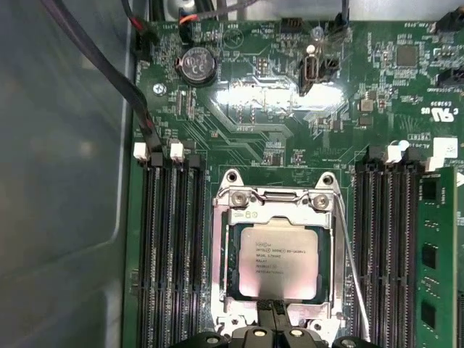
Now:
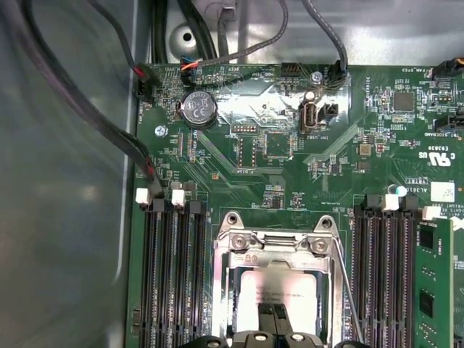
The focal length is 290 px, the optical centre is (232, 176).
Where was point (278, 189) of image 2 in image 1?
[278, 146]
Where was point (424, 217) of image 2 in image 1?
[427, 170]
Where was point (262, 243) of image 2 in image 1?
[263, 200]
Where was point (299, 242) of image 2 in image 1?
[300, 198]
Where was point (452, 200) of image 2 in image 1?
[455, 156]
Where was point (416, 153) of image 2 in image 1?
[418, 109]
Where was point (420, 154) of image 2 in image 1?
[423, 109]
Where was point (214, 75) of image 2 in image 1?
[213, 32]
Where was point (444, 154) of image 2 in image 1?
[447, 110]
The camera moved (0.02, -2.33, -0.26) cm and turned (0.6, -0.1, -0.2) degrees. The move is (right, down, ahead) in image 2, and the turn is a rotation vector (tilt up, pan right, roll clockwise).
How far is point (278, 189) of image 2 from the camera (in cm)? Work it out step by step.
Match in image 1: (278, 146)
Lens distortion: small
Without the rotation = (278, 146) rotated by (-0.6, 0.1, 0.2) degrees = (279, 149)
Parallax in y = 149 - 189 = -40 px
Pixels from centre = 149 - 176 = -27 px
Depth = (focal length * move down - pixels from centre * move ahead) / parallax = (290 * (-2.33) - (-27) * (-0.26)) / (-40) = (-675.7 - 7.02) / (-40) = -682.72 / (-40) = 17.1 cm
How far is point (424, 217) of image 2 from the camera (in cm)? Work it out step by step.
Match in image 1: (427, 170)
Lens distortion: small
Without the rotation = (427, 170) rotated by (-0.6, 0.1, 0.2) degrees = (428, 174)
Parallax in y = 174 - 217 = -43 px
Pixels from centre = 174 - 176 = -2 px
Depth = (focal length * move down - pixels from centre * move ahead) / parallax = (290 * (-2.33) - (-2) * (-0.26)) / (-43) = (-675.7 - 0.52) / (-43) = -676.22 / (-43) = 15.7 cm
